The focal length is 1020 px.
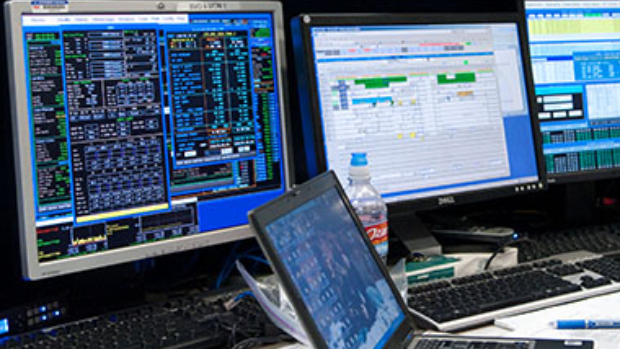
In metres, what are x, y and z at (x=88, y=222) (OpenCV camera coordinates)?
(-0.30, 0.07, 1.45)

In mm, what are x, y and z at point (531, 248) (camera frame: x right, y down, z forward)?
(398, 134, 1810)

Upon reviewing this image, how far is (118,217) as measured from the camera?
58.2 inches

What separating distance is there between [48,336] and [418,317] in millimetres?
488

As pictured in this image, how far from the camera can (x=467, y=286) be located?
1.54 meters

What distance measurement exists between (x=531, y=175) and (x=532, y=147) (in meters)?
0.05

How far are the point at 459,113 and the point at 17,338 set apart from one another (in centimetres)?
83

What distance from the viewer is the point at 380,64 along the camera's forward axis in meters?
1.71

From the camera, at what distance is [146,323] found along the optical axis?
1.43 meters

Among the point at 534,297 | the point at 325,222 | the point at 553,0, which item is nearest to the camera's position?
the point at 325,222

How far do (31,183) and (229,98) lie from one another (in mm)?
336

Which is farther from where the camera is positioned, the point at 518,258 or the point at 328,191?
the point at 518,258

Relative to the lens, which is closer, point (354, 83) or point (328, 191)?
point (328, 191)

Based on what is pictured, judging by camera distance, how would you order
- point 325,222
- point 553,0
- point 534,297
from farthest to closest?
point 553,0
point 534,297
point 325,222

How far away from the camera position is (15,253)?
1.54 m

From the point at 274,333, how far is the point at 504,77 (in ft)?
2.30

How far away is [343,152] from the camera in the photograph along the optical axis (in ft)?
5.47

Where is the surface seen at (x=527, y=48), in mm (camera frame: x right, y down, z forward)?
(407, -236, 1867)

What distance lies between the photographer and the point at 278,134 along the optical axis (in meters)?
1.65

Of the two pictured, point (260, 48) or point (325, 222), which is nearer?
point (325, 222)

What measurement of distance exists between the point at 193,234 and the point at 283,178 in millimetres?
184

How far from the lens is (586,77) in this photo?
1.95 metres

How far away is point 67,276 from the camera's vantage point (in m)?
1.60
